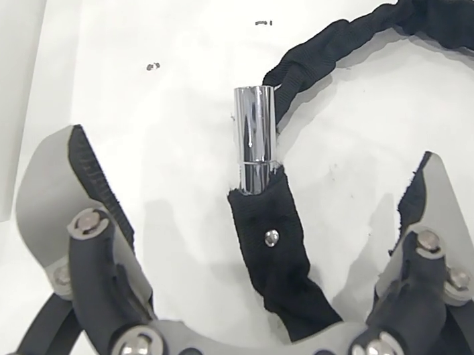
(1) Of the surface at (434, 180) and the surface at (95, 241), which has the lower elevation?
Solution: The surface at (434, 180) is lower.
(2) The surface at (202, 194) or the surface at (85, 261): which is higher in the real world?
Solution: It's the surface at (85, 261).
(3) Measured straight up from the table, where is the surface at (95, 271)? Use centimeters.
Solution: It's 8.5 centimetres up.
